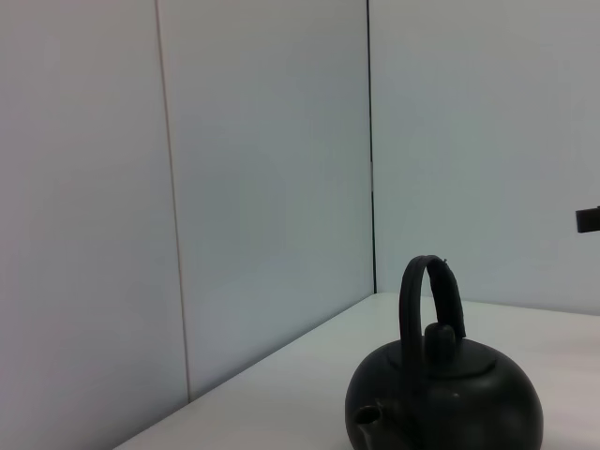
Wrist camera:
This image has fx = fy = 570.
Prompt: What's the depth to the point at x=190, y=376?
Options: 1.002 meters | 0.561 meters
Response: 0.561 meters

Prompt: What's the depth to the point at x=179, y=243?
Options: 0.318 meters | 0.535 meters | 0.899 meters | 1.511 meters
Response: 0.535 meters

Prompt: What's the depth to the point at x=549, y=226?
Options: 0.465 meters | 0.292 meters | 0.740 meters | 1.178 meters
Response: 0.740 meters

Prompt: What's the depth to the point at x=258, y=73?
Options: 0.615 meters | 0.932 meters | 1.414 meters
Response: 0.615 meters

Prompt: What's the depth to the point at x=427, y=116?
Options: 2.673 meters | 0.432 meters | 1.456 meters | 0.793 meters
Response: 0.793 meters

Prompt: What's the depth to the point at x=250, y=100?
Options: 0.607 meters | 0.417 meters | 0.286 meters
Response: 0.607 meters

